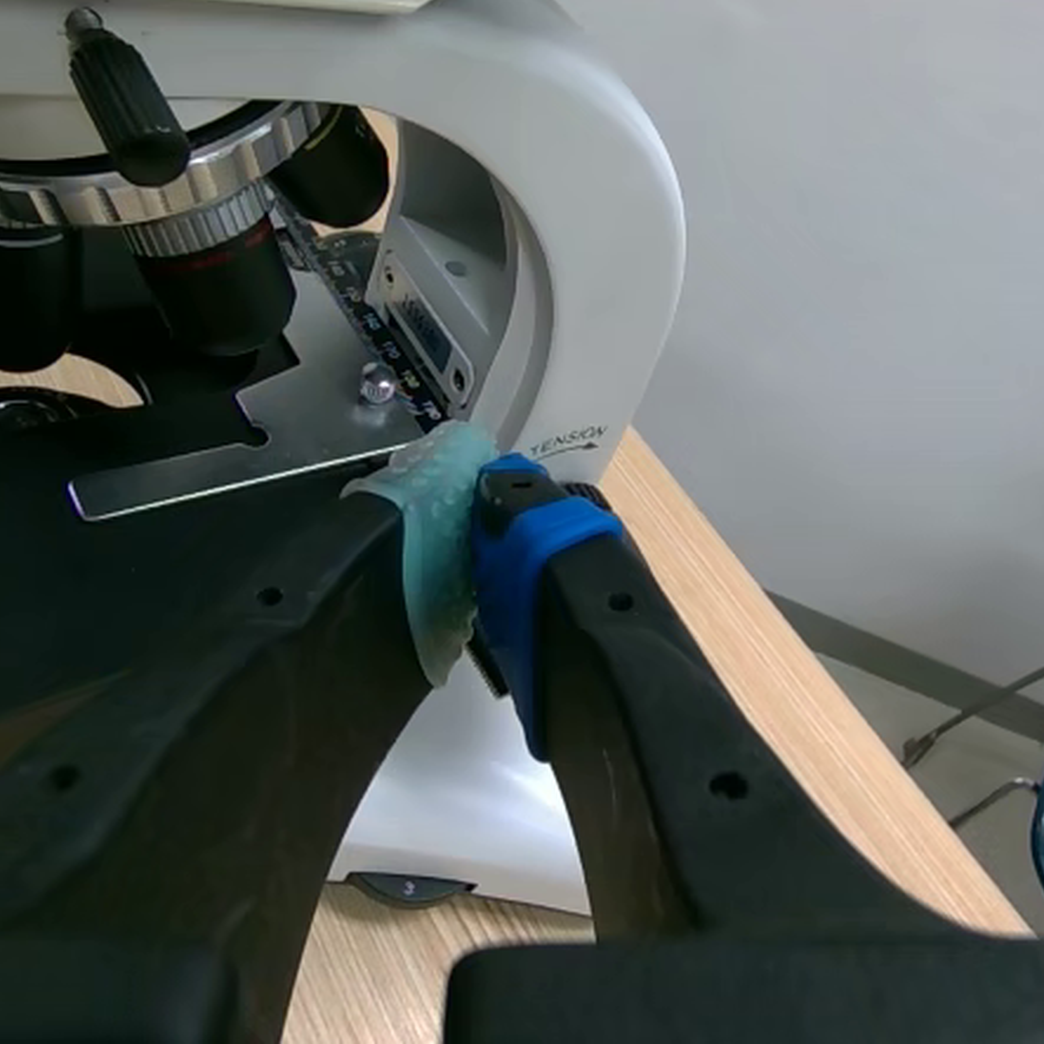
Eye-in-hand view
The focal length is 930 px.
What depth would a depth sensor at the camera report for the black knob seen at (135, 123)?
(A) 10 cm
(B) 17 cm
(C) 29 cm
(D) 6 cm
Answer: A
